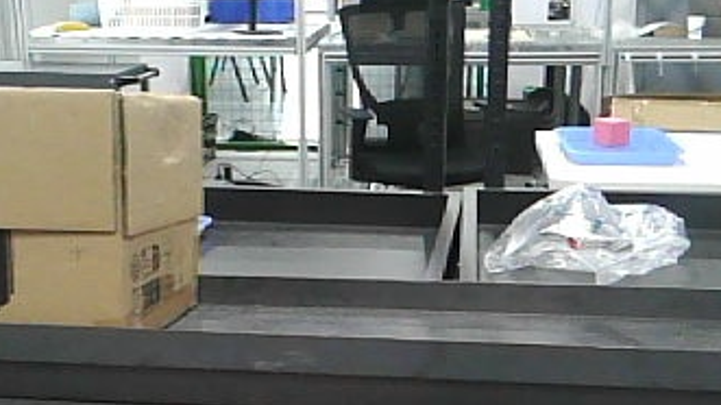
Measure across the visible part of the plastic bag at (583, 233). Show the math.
True span ≈ 25.8 cm
Edge pixels: (510, 225), (687, 246)
Span in pixels = sqrt((687 - 510)^2 + (246 - 225)^2) = 178 px
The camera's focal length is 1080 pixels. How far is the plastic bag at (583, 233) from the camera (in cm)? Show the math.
Distance = focal length * true span / span in pixels = 1080 * 25.8 / 178 = 156.5 cm
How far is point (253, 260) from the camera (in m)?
1.625
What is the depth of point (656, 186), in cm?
187.0
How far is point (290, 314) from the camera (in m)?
1.155
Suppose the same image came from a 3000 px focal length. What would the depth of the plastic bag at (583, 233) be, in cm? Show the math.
Distance = focal length * true span / span in pixels = 3000 * 25.8 / 178 = 434.8 cm
